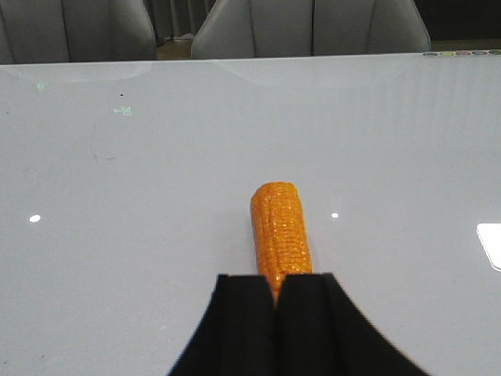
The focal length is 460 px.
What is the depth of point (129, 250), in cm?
39.0
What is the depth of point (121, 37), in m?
1.107
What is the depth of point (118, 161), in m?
0.531
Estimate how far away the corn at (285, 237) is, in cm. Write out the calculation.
Physical span ≈ 3.8 cm
Opposite edges: (255, 243), (306, 234)
Span in pixels = sqrt((306 - 255)^2 + (243 - 234)^2) = 52 px
Depth = focal length * physical span / span in pixels = 460 * 3.8 / 52 = 33.6 cm
